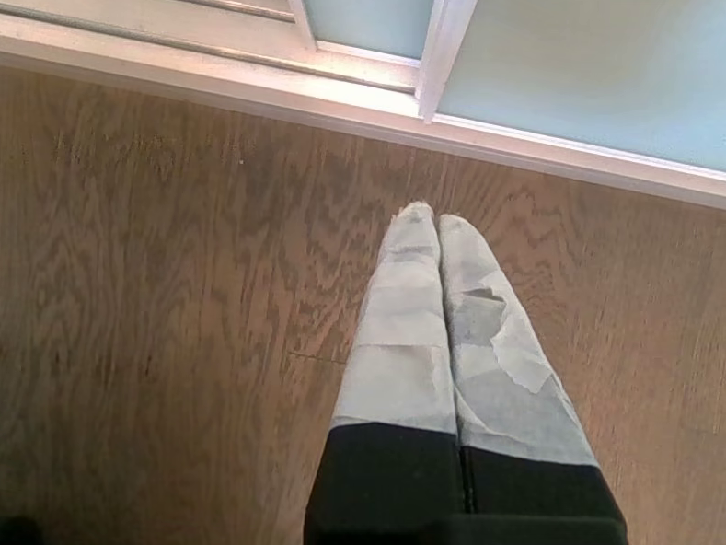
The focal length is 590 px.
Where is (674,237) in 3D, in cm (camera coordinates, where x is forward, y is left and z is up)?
(60.0, -32.3, 3.7)

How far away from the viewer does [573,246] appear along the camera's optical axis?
1.965 feet

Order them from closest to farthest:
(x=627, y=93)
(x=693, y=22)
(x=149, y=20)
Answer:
(x=693, y=22)
(x=627, y=93)
(x=149, y=20)

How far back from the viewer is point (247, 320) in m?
0.598

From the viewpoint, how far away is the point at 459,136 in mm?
539

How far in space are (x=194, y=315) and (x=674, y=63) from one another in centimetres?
46.9

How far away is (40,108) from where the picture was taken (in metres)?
0.592

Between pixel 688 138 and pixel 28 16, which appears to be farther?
pixel 28 16

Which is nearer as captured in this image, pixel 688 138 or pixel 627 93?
pixel 627 93

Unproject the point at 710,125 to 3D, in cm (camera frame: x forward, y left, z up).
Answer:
(40.1, -24.3, 10.3)

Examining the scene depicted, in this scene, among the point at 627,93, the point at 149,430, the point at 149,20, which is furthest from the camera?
the point at 149,430

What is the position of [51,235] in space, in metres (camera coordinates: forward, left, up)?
(0.595, 0.312, 0.038)

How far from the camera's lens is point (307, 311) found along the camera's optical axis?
0.598 metres

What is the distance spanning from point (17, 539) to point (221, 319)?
28.8cm

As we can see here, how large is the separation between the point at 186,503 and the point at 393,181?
15.20 inches

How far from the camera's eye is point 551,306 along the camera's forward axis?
1.969 feet

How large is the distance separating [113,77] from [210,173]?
12.8 centimetres

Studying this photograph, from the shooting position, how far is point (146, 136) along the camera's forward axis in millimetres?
593

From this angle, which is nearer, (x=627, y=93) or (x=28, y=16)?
(x=627, y=93)

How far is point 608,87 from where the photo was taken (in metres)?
0.371

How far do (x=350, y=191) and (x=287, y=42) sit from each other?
0.505 feet

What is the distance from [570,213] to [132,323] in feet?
1.500

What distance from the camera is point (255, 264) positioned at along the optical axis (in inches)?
23.48
